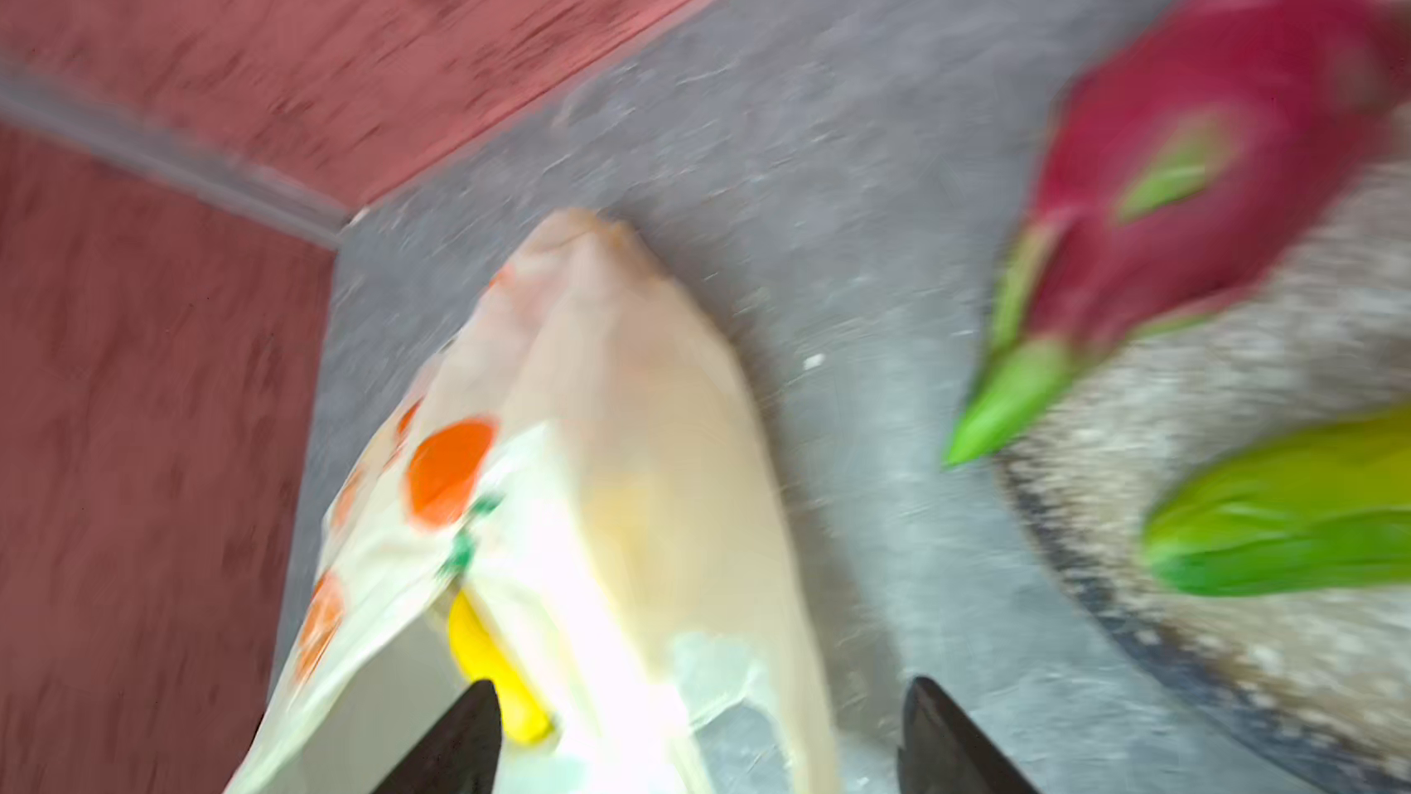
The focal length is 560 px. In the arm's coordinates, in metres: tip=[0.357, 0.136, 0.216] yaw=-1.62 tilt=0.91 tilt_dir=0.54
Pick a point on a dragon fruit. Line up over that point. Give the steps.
Dragon fruit: pixel (1217, 131)
Spot straight below the gripper: (954, 620)
Error right in the picture ~ 0.104 m
Error up in the picture ~ 0.138 m
Picture right, in the arm's axes = (cos(yaw), sin(yaw)) = (cos(-1.62), sin(-1.62)) = (-0.049, -0.999)
Picture up, in the arm's axes = (-sin(yaw), cos(yaw)) = (0.999, -0.049)
Move = error right * picture right + error up * picture up = 0.104 * (-0.049, -0.999) + 0.138 * (0.999, -0.049) = (0.133, -0.111) m
New position = tip + move = (0.357, 0.136) + (0.133, -0.111) = (0.490, 0.025) m
Length of the move = sqrt(0.133**2 + (-0.111)**2) = 0.173 m
Lined up before moving (within 0.02 m)? 0.173 >= 0.02, so no
